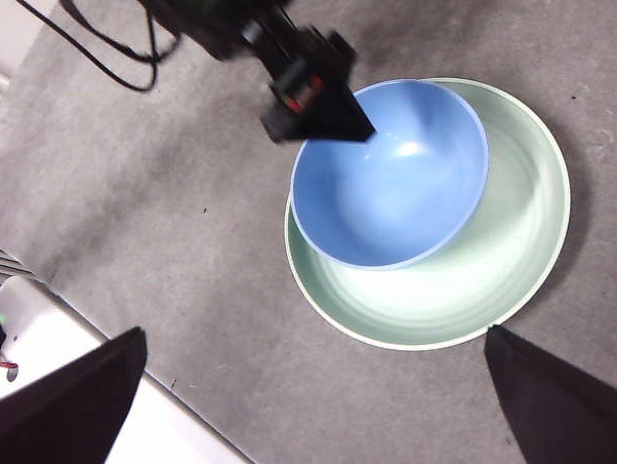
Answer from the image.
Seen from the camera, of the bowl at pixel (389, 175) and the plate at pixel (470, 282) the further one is the bowl.
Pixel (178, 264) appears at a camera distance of 442 millimetres.
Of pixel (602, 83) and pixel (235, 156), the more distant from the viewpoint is pixel (235, 156).
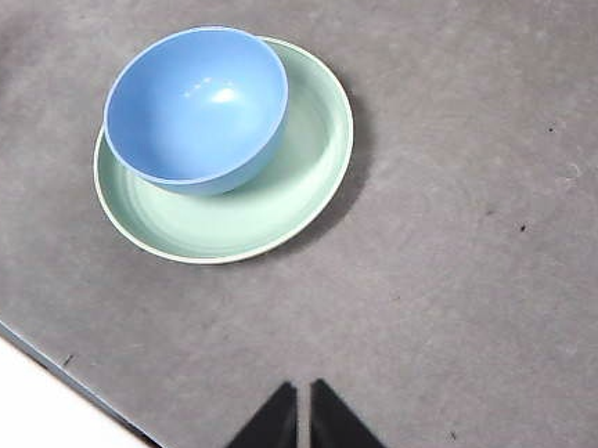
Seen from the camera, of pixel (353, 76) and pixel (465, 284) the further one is pixel (353, 76).
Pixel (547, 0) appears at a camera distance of 509 millimetres.
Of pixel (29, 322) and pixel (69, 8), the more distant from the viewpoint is pixel (69, 8).
